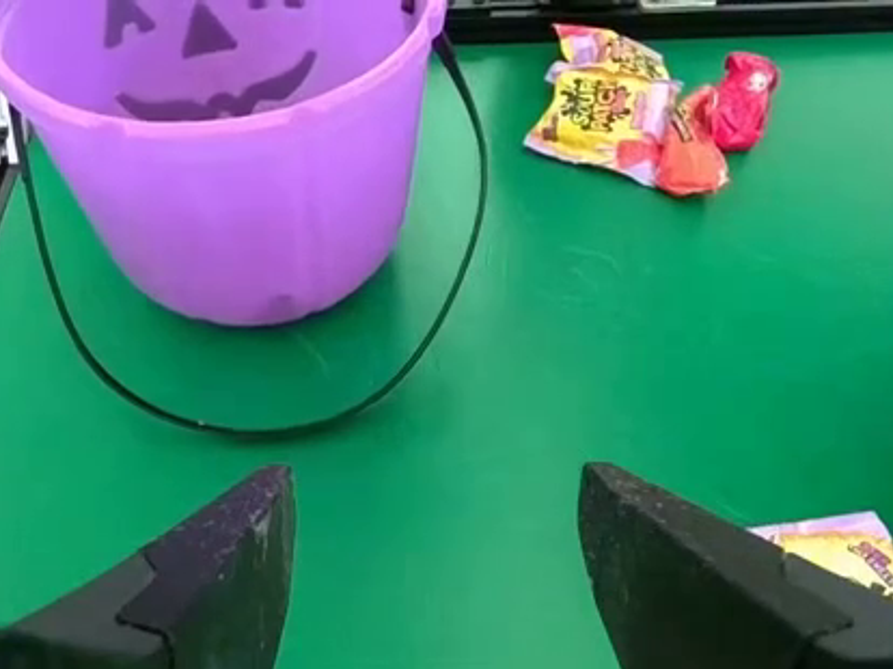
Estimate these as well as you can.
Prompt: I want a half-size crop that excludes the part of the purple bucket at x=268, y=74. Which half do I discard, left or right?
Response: left

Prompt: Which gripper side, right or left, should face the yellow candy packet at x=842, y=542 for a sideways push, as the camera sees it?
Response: right

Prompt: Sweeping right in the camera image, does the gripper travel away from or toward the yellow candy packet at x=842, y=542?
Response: toward

